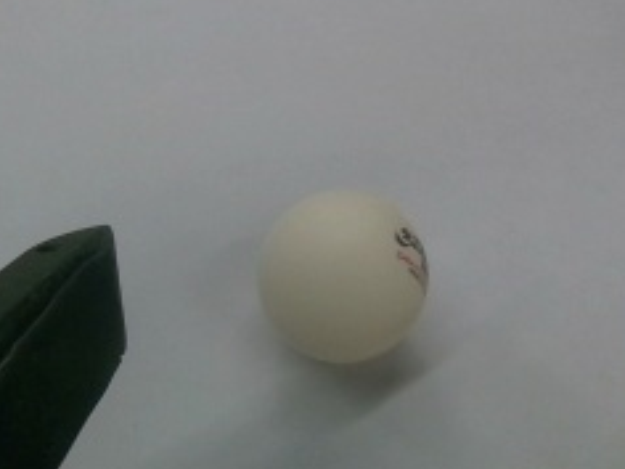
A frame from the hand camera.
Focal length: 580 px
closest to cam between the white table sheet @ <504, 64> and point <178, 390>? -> Point <178, 390>
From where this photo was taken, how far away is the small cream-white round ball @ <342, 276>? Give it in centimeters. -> 12.0 cm
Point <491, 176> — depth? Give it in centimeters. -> 19.5 cm
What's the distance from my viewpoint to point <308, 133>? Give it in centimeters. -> 20.3 cm
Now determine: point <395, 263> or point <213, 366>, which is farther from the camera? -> Point <213, 366>
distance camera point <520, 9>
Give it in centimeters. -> 27.5 cm
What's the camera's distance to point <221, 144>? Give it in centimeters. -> 19.6 cm
